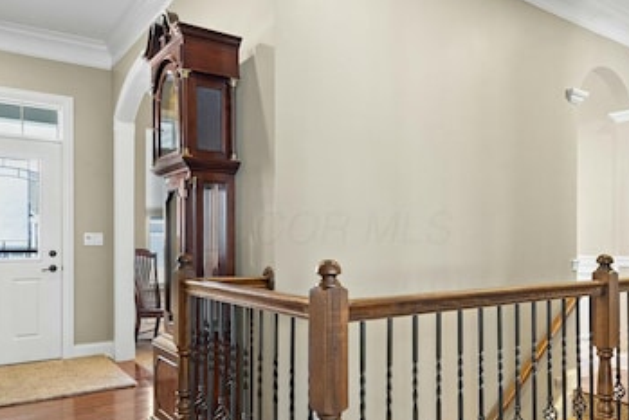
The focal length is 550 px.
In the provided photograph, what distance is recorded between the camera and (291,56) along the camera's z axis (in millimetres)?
2772

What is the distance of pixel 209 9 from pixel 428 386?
2.64m

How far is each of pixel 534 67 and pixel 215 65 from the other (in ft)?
7.81

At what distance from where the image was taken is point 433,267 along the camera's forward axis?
10.7ft

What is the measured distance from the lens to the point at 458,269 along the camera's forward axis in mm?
3397

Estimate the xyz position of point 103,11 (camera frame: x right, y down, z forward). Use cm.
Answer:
(-174, -164, 467)

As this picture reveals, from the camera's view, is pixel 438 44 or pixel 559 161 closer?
pixel 438 44

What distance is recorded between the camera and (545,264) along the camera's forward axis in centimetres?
393

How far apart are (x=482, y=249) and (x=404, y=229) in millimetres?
715

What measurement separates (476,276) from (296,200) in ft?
4.75

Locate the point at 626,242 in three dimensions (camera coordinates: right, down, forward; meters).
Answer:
(2.77, 0.29, 4.73)

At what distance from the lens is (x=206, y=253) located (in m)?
2.93

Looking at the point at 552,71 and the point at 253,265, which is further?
the point at 552,71

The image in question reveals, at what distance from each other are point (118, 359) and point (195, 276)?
2.99 metres

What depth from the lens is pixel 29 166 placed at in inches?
204

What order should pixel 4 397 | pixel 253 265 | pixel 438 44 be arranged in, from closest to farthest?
pixel 253 265
pixel 438 44
pixel 4 397

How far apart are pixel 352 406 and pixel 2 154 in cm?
400

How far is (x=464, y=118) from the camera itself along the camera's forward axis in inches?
138

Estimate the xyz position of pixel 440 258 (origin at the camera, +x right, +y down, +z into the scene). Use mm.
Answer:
(777, 301, 3308)

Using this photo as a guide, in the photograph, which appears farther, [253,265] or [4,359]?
[4,359]

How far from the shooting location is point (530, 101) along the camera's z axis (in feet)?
12.8

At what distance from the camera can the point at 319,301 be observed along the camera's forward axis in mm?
1604

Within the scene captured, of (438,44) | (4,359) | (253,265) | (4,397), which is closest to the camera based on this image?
(253,265)
